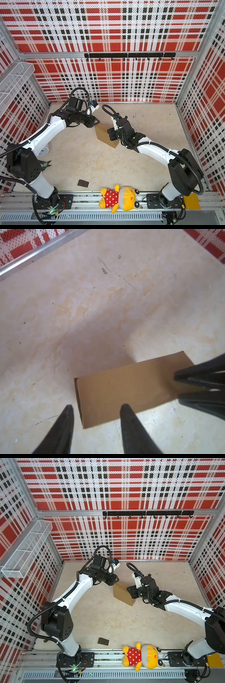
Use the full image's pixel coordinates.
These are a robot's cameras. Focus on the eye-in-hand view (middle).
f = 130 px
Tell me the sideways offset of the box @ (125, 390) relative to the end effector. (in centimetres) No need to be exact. 3 centimetres right
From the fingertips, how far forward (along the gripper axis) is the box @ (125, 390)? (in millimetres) ~40 millimetres
